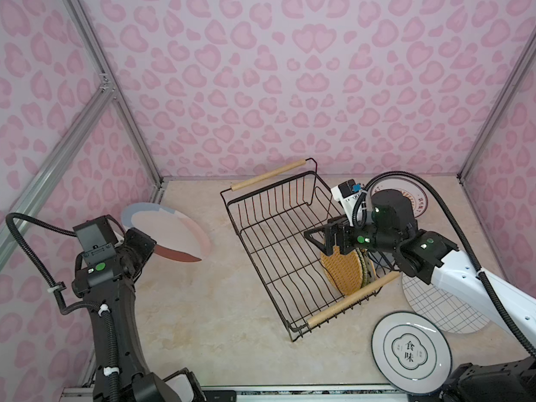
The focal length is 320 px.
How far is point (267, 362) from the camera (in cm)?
81.5
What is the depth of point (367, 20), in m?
0.856
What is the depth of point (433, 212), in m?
1.125
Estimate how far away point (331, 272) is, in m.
0.945
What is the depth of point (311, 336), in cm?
84.8
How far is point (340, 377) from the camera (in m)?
0.796
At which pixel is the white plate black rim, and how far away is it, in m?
(410, 351), 0.825 m
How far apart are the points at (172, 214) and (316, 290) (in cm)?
49.4
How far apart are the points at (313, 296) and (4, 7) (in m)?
0.934
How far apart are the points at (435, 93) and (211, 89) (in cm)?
69.8
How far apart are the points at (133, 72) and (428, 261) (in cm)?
94.3
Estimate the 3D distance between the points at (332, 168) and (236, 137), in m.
0.384
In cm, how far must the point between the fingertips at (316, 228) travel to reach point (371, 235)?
14.5
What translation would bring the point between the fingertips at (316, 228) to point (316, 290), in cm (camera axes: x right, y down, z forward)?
1.2, 18.8, 16.3
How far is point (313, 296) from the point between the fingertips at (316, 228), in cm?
25.8
